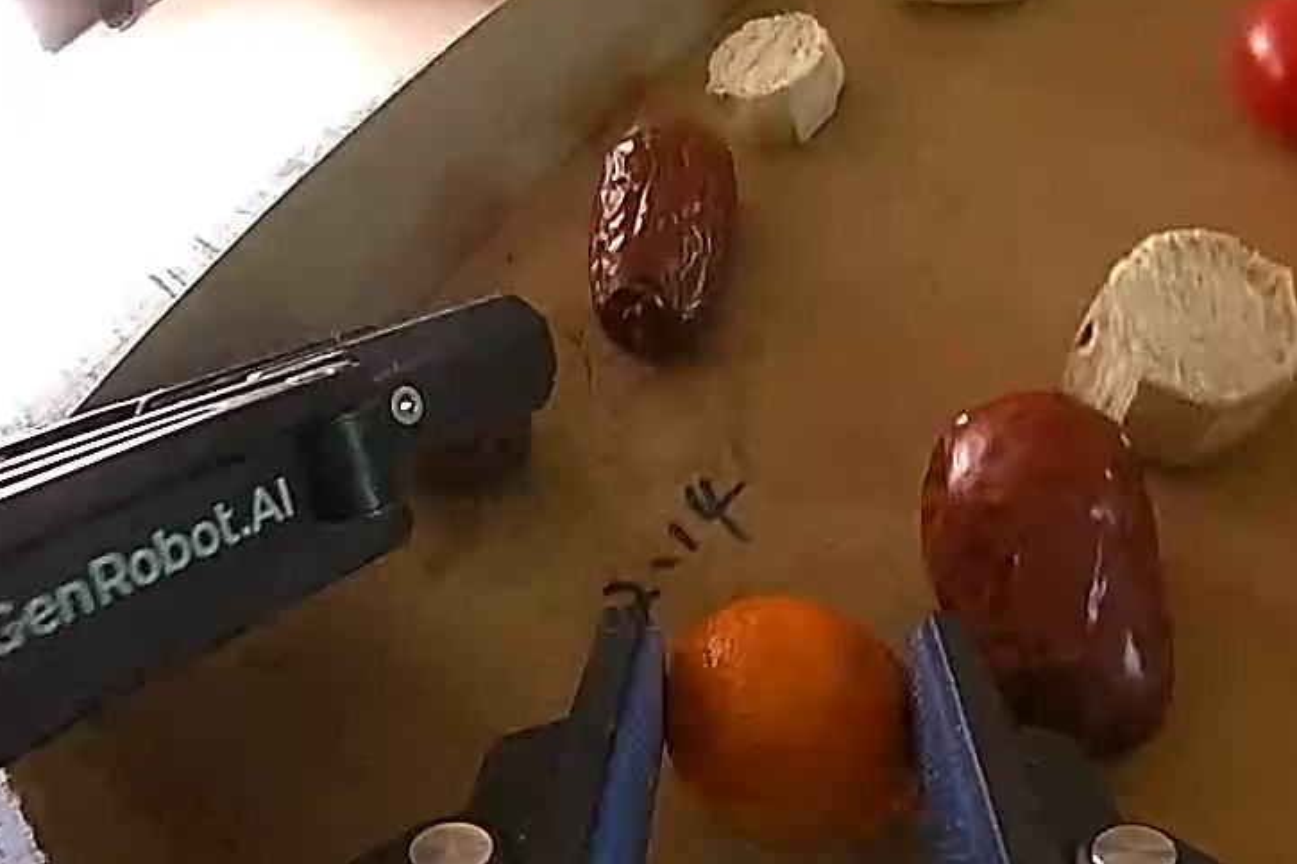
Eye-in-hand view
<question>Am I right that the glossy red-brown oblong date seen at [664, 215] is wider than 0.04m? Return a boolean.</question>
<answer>false</answer>
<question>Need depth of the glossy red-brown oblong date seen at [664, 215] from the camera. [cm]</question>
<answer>That's 18cm.</answer>
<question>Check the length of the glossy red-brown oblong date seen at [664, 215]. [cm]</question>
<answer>Probably 4cm.</answer>
